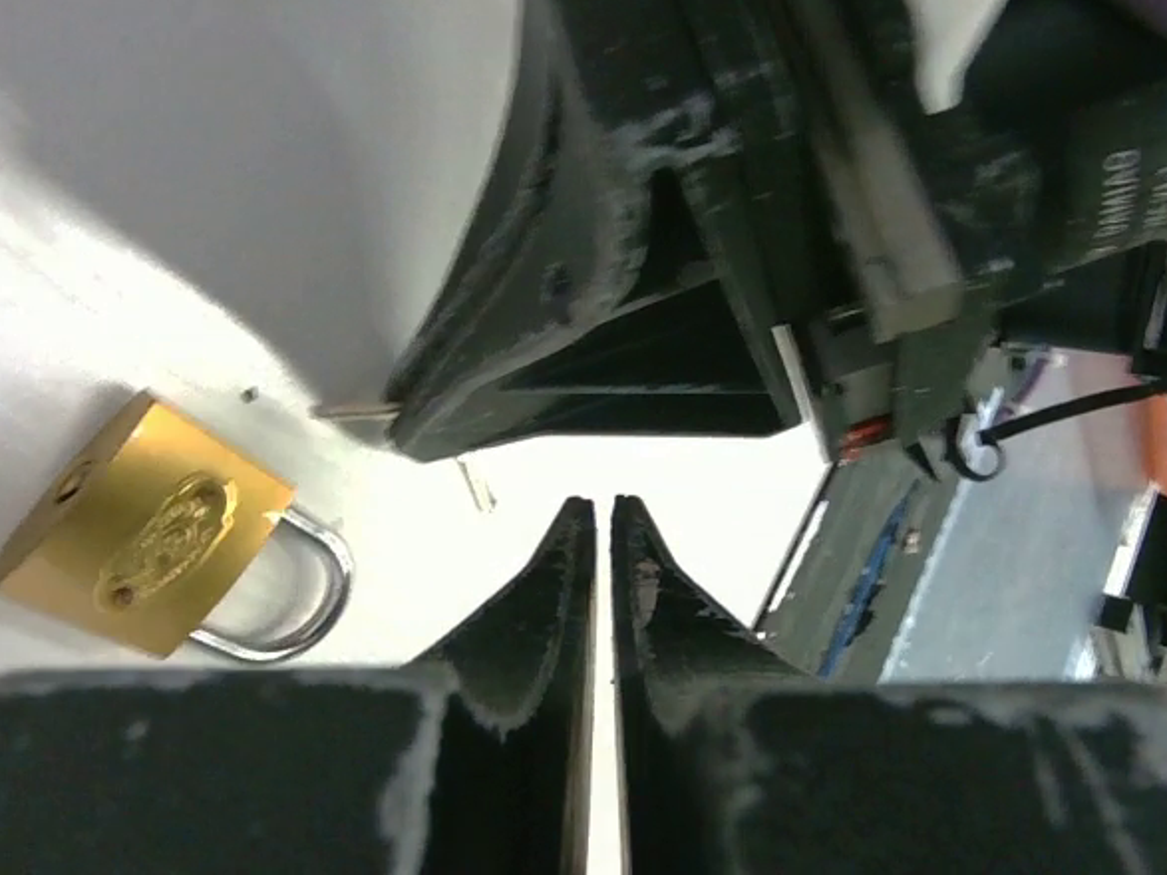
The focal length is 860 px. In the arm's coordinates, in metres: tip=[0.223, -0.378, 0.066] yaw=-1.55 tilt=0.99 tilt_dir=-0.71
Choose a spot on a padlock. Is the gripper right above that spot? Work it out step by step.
Padlock: at (158, 516)
Where the gripper would land: (418, 449)
Offset right in the picture ~ -0.057 m
Offset up in the picture ~ 0.002 m
Picture right, in the arm's axes = (cos(yaw), sin(yaw)) = (cos(-1.55), sin(-1.55)) = (0.021, -1.000)
Picture up, in the arm's axes = (-sin(yaw), cos(yaw)) = (1.000, 0.021)
Move = offset right * picture right + offset up * picture up = -0.057 * (0.021, -1.000) + 0.002 * (1.000, 0.021) = (0.001, 0.057) m
Target = tip + move = (0.223, -0.378) + (0.001, 0.057) = (0.224, -0.321) m
Distance to move = sqrt(0.001**2 + 0.057**2) = 0.057 m
Lined up (within 0.02 m)? 0.057 >= 0.02, so no
